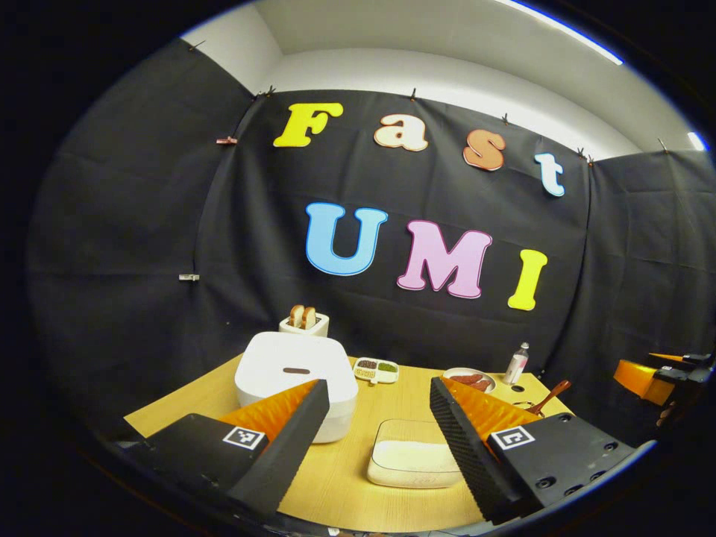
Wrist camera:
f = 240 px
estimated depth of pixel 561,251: 80.7 cm
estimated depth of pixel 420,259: 89.9 cm
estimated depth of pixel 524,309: 84.0 cm
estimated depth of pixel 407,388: 66.9 cm
